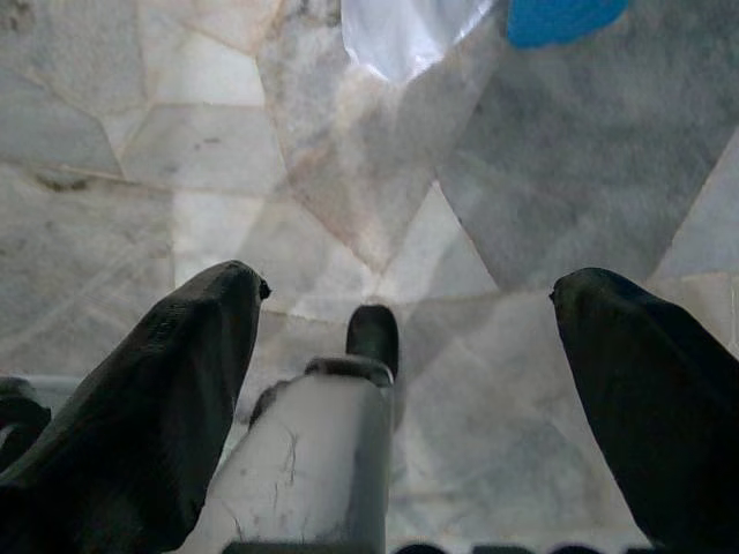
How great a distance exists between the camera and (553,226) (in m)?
0.61

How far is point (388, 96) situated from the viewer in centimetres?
63.1

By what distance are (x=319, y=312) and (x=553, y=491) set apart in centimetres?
39.9

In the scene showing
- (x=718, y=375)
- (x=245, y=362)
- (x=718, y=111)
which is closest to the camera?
(x=718, y=375)

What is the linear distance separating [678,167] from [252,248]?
57.4 centimetres

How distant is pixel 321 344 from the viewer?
0.65 m

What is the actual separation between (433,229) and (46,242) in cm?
56.4

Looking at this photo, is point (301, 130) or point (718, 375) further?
point (301, 130)

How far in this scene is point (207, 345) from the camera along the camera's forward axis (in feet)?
0.24

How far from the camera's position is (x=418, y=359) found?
25.18 inches

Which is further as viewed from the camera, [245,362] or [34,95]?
[34,95]

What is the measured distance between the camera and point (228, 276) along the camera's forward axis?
90mm

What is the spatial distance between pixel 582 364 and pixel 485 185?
1.830ft

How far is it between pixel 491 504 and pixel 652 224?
432mm

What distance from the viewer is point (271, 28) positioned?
64.8 cm

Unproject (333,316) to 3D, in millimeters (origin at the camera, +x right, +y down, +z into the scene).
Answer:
(-50, 63, 646)

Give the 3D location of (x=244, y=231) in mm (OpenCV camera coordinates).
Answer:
(-175, -55, 654)

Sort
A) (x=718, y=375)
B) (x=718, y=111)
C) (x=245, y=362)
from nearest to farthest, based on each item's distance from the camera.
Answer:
(x=718, y=375) → (x=245, y=362) → (x=718, y=111)

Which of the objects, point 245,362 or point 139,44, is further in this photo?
point 139,44

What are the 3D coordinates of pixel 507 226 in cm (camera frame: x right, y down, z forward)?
(18.3, -5.9, 62.0)

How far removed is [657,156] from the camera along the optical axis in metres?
0.60

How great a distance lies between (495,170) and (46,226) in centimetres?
64.9

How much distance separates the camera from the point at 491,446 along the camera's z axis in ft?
2.08
